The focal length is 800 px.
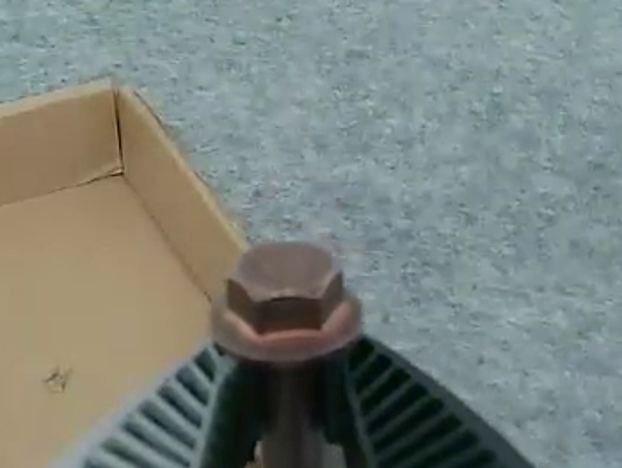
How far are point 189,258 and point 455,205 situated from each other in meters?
0.113

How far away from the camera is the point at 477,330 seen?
0.286 meters

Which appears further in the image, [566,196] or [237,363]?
[566,196]

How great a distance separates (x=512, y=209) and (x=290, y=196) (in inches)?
3.65

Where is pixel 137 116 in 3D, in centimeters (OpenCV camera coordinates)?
(-6.0, -4.1, 28.2)

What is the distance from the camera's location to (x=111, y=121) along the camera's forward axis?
11.54 inches

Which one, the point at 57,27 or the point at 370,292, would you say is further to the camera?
the point at 57,27

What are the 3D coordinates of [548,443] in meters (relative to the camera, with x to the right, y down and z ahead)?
(0.078, 0.069, 0.259)

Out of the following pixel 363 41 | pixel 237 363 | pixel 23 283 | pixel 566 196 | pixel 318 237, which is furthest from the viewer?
pixel 363 41

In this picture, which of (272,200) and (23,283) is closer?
(23,283)

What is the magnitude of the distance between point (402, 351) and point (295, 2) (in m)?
0.207

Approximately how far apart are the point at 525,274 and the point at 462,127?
0.276 ft

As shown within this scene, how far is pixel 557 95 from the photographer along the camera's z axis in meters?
0.383

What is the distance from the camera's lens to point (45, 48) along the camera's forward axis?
356 mm

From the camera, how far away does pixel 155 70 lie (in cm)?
35.6

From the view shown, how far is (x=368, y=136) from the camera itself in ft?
1.136

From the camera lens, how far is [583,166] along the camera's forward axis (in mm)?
352

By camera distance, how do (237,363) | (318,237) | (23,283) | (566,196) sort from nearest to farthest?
1. (237,363)
2. (23,283)
3. (318,237)
4. (566,196)

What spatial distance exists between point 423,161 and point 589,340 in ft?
0.337

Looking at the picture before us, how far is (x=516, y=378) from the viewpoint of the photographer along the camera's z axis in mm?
275

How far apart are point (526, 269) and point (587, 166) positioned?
7.4cm

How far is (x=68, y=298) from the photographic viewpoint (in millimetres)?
271

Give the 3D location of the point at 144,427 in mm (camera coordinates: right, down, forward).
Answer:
(-21, 24, 101)
